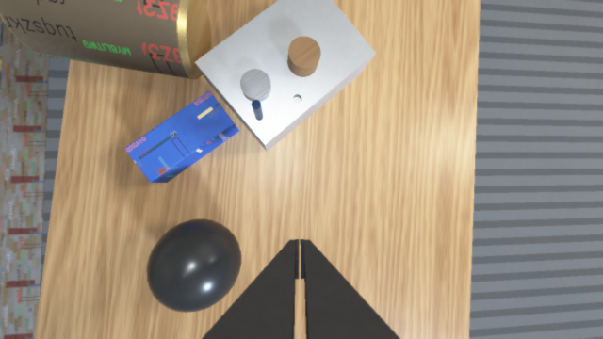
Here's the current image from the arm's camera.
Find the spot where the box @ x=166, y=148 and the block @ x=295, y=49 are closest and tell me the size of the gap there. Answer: About 5 millimeters
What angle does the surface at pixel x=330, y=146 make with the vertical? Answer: About 90 degrees
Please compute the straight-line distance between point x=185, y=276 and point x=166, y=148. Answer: About 98 millimeters
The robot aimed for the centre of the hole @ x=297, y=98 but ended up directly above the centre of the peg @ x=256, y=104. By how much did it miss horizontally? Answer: About 33 millimeters
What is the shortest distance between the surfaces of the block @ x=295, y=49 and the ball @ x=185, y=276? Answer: About 71 millimeters
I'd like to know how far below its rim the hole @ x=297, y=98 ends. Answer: About 6 millimeters
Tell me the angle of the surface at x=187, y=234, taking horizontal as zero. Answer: About 54 degrees
